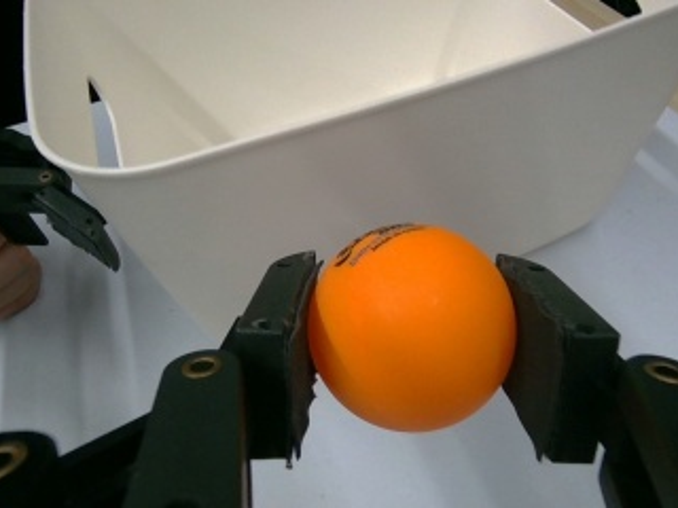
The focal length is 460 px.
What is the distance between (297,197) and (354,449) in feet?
0.43

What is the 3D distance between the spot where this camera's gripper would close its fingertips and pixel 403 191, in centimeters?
6.5

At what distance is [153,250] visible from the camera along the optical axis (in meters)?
0.15

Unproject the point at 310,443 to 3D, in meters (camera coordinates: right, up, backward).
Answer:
(-0.013, -0.090, -0.220)

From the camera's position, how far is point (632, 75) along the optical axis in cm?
16.4

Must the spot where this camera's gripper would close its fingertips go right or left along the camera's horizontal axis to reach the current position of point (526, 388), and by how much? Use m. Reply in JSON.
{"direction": "right", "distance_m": 0.019}

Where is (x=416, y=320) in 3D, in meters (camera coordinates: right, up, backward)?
(0.011, -0.010, -0.066)

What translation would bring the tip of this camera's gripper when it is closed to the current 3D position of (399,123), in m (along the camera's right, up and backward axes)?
(0.005, 0.046, -0.027)

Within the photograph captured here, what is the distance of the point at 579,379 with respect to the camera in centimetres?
6.9

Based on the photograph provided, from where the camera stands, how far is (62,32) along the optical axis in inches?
8.05

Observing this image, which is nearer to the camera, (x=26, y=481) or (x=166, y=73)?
(x=26, y=481)

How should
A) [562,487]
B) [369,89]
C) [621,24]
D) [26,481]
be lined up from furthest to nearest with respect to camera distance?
[369,89], [562,487], [621,24], [26,481]

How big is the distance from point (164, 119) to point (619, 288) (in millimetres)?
285

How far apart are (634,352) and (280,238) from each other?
0.19m

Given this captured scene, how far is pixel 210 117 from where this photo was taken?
0.31 metres

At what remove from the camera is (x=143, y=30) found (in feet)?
0.84

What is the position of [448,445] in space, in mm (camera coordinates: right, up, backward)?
(51, -89, -212)

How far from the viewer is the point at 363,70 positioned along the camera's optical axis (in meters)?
0.33

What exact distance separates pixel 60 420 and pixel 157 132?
0.540 ft

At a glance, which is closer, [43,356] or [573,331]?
[573,331]

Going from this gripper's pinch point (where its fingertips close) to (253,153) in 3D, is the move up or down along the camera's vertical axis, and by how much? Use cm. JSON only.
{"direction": "up", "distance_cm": 3.4}

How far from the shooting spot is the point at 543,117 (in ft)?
0.54

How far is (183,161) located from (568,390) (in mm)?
103

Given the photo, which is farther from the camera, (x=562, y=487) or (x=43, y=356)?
(x=43, y=356)

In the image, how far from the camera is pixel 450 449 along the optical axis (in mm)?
211

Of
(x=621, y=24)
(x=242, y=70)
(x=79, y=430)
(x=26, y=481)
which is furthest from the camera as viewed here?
(x=242, y=70)

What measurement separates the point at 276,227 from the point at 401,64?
22.8 centimetres
